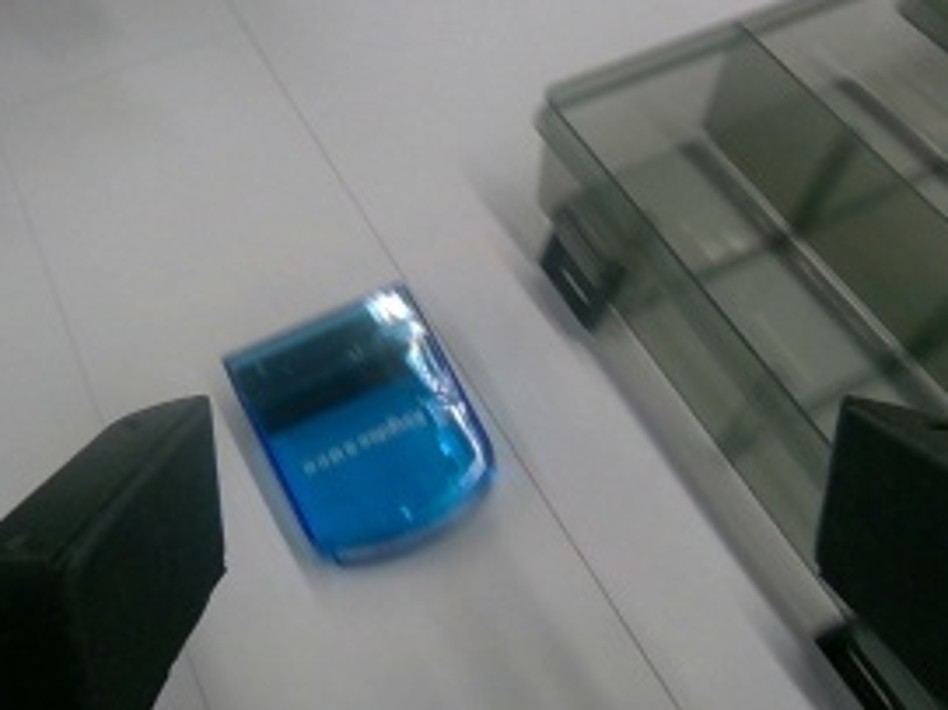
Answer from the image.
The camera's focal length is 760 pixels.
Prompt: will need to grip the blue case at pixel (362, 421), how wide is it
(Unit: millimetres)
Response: 47

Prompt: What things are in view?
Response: A shiny blue case, a clear compartment box, gripper fingers

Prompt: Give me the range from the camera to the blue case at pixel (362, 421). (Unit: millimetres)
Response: 178

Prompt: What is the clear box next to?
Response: The clear box is next to a shiny blue case.

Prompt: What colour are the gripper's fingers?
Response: Black

